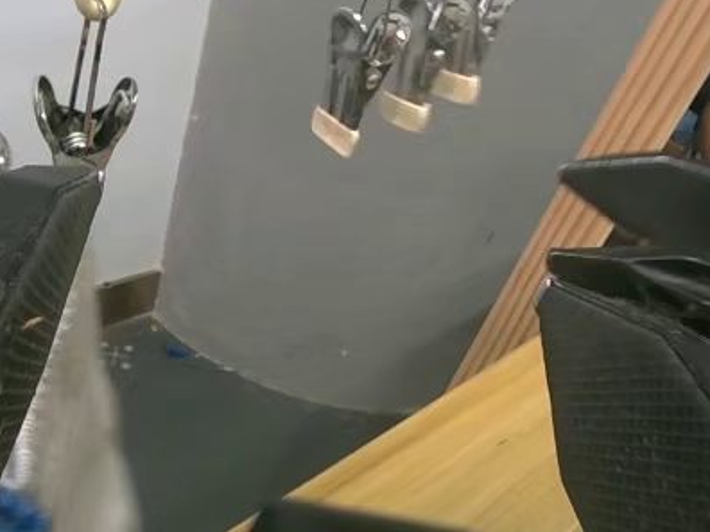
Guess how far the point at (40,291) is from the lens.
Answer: Roughly 7.1 cm.
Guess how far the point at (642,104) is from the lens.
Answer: Roughly 49.7 cm.
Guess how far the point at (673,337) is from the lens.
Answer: Roughly 8.3 cm.
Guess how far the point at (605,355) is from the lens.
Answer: Roughly 9.2 cm.
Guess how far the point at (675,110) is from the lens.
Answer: Roughly 47.8 cm.
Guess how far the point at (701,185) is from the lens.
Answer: Roughly 18.3 cm.
